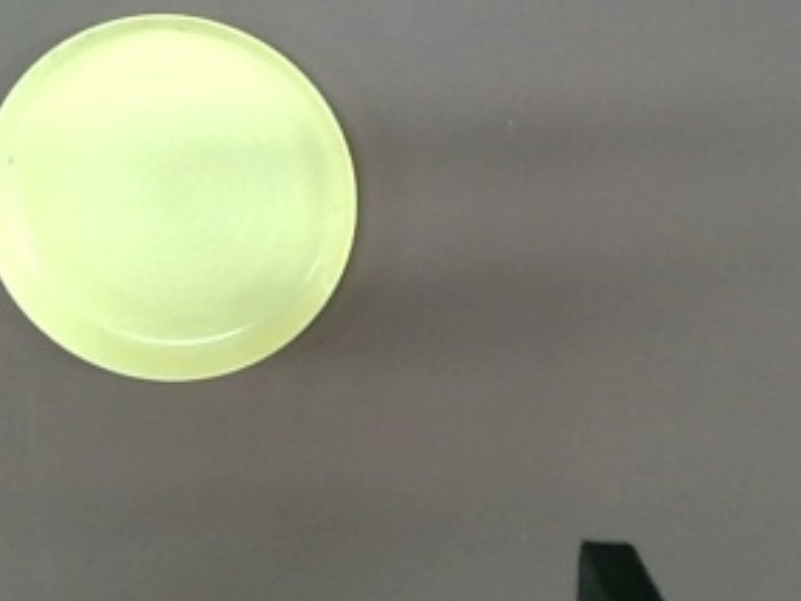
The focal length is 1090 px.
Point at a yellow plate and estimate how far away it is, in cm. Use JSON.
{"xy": [167, 189], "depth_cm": 54.6}
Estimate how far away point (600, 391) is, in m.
0.569
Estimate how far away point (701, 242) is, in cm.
55.5
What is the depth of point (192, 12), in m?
0.534
